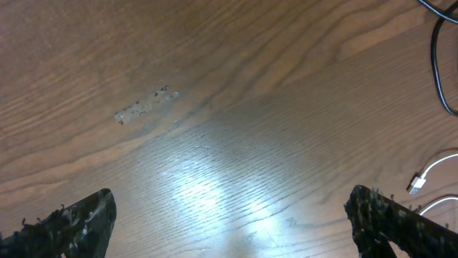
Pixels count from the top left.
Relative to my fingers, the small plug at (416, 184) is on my right.
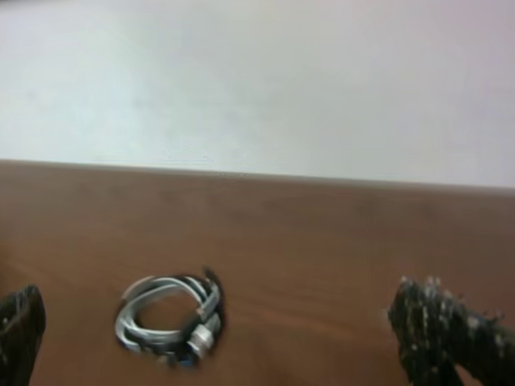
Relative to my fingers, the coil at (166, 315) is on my left.
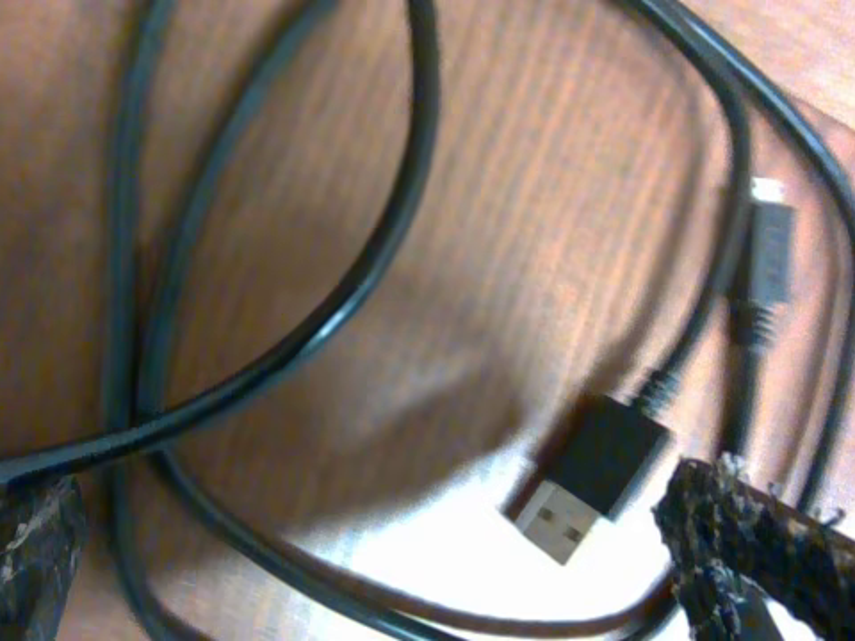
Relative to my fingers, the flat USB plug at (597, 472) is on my right.
